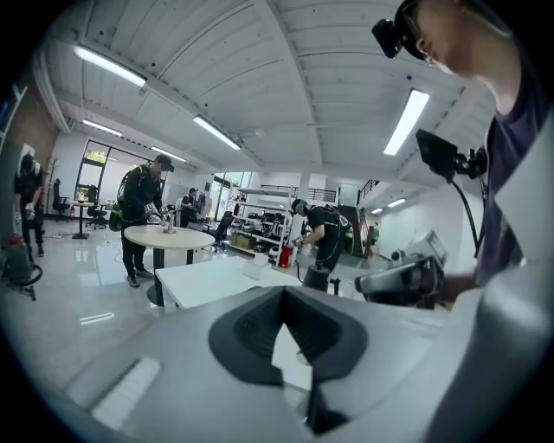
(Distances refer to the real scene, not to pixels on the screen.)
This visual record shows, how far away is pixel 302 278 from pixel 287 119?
3066 mm

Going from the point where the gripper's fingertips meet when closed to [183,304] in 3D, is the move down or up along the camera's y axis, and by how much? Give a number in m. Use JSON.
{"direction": "down", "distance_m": 0.230}

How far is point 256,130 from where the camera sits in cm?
200.8

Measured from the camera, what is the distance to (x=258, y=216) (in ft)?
10.986

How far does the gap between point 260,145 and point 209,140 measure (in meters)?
1.386

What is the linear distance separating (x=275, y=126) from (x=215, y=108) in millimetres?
1139

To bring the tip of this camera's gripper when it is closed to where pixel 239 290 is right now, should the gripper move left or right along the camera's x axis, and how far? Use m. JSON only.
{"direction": "left", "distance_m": 0.191}

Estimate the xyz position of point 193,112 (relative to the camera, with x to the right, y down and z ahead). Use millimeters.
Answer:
(-1533, -1932, 1655)

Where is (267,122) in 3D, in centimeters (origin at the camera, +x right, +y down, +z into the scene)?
(-24.2, -182.2, 207.4)

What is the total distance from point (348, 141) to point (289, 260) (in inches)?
116.67

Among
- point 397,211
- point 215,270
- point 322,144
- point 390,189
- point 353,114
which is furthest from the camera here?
point 397,211

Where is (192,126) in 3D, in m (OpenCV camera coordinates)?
(-1.976, -2.131, 2.244)

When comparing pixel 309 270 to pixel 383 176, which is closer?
pixel 309 270

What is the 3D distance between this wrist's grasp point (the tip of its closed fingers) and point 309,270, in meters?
0.502

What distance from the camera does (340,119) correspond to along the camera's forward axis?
166.3 cm

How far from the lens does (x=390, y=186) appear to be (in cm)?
296.1

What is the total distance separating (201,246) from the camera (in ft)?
3.540

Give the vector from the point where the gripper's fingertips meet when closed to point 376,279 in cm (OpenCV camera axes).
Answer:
(12.3, 2.7, 3.4)

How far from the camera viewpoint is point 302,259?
3.860 m

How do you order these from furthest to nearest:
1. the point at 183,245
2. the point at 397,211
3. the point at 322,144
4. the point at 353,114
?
1. the point at 397,211
2. the point at 322,144
3. the point at 353,114
4. the point at 183,245

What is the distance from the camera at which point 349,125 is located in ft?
4.867

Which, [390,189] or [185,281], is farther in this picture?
[390,189]

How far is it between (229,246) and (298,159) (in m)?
3.235

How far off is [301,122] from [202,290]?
2.581 m

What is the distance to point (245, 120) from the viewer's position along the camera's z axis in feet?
6.787

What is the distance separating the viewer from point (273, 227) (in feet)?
10.055

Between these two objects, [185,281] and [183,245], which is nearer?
[185,281]
